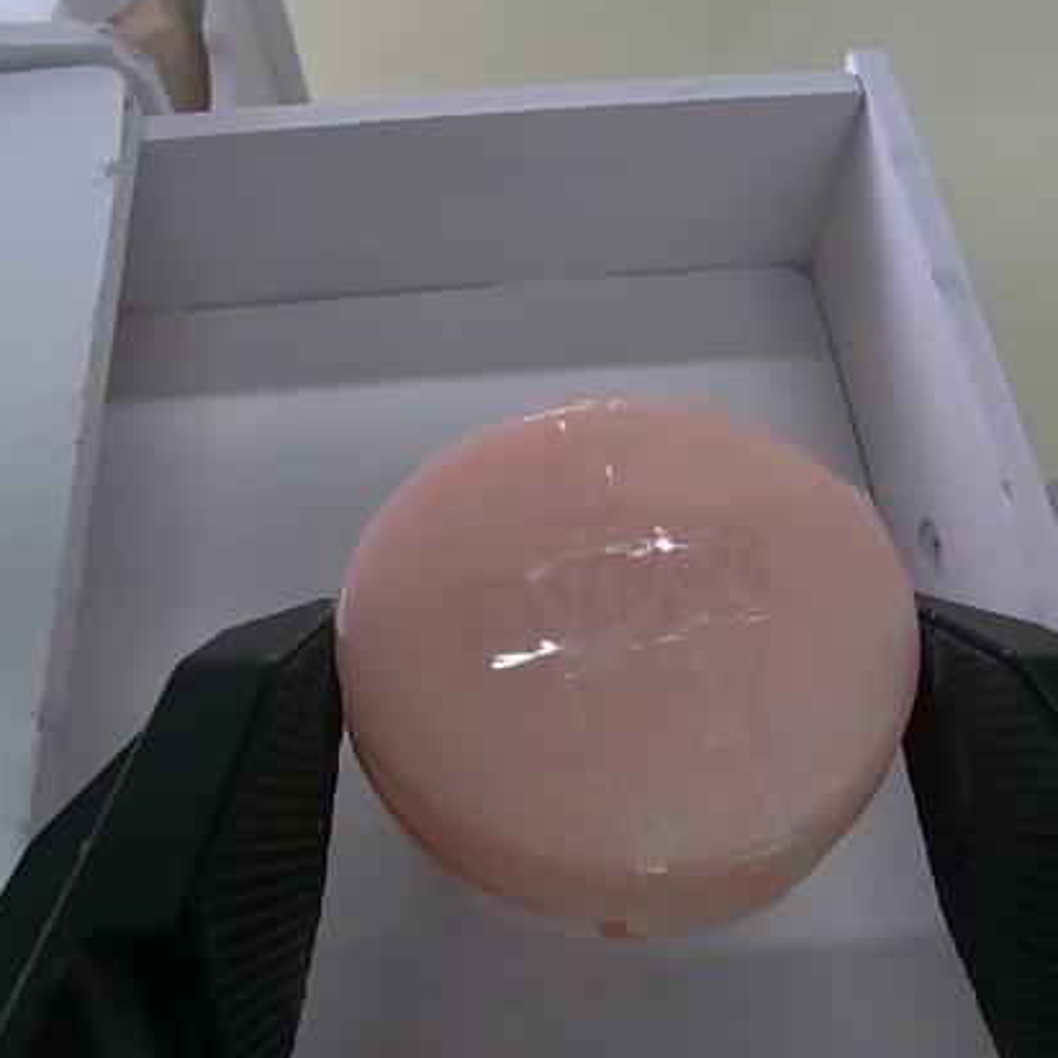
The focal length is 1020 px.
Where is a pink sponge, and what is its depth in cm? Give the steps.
Location: (627, 656)
Opposite edges: (348, 570), (893, 752)
Apparent span = sqrt((893 - 348)^2 + (752 - 570)^2) = 575 px
Physical span: about 5.2 cm
Depth = focal length * physical span / apparent span = 1020 * 5.2 / 575 = 9.2 cm
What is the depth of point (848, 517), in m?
0.10
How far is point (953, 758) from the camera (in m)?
0.09
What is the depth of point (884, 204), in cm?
14.5
